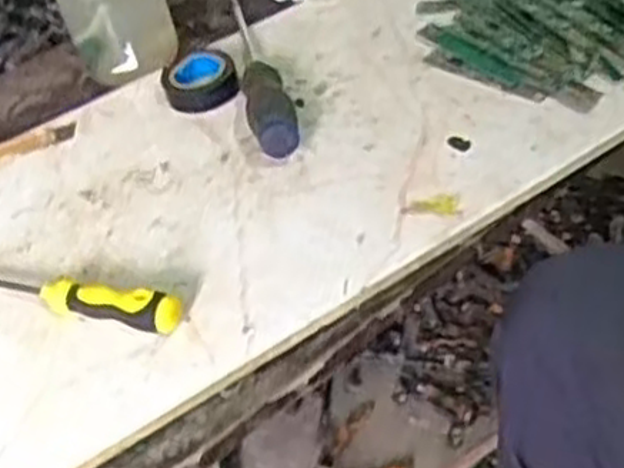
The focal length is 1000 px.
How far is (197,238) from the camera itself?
0.592m

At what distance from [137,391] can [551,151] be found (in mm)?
274

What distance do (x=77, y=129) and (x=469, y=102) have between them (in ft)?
0.868

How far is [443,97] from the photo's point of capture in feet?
2.130

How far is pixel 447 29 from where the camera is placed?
70.1 centimetres

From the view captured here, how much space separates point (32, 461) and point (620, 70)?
418 mm

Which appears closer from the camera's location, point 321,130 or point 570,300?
point 570,300

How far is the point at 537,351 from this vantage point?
1.546 feet

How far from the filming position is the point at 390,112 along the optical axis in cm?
65.2

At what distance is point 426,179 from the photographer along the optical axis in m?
0.598

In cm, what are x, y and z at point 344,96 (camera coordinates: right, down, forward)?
(2.2, -9.3, 67.8)

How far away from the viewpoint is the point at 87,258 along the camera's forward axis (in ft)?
1.980

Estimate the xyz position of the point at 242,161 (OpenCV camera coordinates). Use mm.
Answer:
(-44, -45, 635)

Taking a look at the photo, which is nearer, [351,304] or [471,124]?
[351,304]

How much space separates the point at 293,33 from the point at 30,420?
35.1 cm

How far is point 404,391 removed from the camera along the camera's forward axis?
101.7cm

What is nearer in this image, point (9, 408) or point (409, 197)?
point (9, 408)

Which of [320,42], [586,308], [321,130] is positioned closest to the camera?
[586,308]

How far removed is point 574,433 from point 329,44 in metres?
0.366

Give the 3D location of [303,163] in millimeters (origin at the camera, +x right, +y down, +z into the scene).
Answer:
(-5, -45, 634)

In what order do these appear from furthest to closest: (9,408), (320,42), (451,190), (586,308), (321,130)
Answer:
(320,42) → (321,130) → (451,190) → (9,408) → (586,308)

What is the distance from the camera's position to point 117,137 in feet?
2.255

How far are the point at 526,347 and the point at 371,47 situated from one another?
0.956 ft
